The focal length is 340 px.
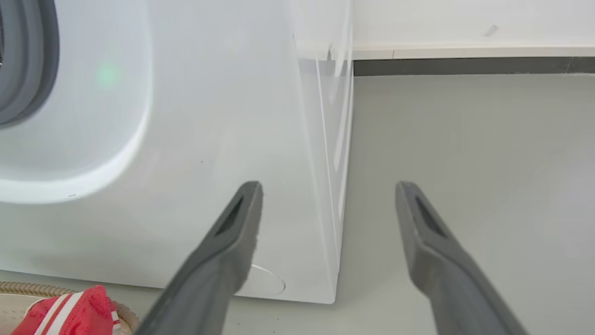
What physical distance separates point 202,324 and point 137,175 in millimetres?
246

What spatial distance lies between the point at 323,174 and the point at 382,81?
0.631 meters

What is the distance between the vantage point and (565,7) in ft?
2.126

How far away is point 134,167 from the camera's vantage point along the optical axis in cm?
28.0

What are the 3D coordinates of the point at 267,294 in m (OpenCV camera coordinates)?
(-0.040, 0.168, 0.448)

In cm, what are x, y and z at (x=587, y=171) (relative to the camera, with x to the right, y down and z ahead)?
(51.0, 0.6, 54.8)

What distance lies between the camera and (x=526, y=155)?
596 millimetres

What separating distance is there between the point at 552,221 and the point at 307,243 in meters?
0.425

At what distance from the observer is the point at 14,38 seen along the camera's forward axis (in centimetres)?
22.7

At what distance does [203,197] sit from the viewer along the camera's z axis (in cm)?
29.7

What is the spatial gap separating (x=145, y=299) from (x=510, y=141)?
2.262 ft

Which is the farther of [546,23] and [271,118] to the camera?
[546,23]

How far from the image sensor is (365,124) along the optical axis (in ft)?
2.425

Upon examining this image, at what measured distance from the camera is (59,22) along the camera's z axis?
21.8 centimetres

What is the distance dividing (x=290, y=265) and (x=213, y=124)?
20.4 centimetres

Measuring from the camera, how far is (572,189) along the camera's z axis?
52.8cm

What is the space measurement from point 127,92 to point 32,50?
6.4cm

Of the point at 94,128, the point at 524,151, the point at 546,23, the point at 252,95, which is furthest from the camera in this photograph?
the point at 546,23

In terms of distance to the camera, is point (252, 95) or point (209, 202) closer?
point (252, 95)

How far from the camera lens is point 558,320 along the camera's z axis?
1.299ft

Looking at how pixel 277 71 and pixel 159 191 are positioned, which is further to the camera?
pixel 159 191

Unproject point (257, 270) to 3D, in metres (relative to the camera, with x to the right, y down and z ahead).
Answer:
(-0.046, 0.118, 0.390)

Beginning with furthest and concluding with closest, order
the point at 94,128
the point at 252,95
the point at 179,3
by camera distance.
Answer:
the point at 94,128 > the point at 252,95 > the point at 179,3
